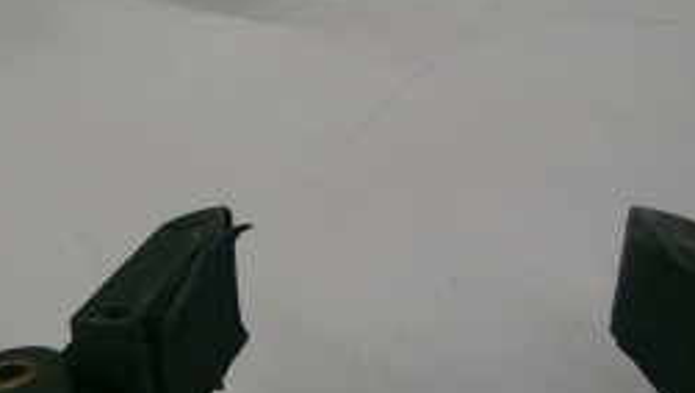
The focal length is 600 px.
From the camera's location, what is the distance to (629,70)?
0.240 m

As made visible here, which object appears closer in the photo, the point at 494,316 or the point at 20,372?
the point at 20,372

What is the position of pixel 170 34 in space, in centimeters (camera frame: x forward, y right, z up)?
(36.7, -10.4, 9.5)

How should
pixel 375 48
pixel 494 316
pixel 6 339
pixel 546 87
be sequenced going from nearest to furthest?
pixel 494 316
pixel 6 339
pixel 546 87
pixel 375 48

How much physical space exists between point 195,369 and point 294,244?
0.120 metres

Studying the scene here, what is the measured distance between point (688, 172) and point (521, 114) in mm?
65

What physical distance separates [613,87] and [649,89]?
1.3 centimetres

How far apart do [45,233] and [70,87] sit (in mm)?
129

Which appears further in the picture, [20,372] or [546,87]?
[546,87]

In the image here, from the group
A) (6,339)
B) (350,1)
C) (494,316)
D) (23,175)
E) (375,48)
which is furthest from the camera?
(350,1)

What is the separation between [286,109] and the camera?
0.890 ft

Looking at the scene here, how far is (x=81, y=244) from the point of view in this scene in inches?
8.86

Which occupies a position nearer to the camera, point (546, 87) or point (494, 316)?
point (494, 316)

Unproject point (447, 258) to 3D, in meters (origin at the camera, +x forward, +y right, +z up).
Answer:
(0.183, 0.031, -0.019)

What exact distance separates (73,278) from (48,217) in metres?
0.044

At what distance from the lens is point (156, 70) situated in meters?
0.329

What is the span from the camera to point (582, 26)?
27.5 centimetres

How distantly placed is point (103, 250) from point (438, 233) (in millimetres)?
121

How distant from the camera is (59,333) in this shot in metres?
0.192

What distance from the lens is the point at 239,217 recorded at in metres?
0.218

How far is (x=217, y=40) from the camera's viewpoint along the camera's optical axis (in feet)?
1.133

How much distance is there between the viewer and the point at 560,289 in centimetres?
16.4

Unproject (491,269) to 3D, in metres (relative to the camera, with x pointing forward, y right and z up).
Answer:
(0.175, 0.043, -0.022)
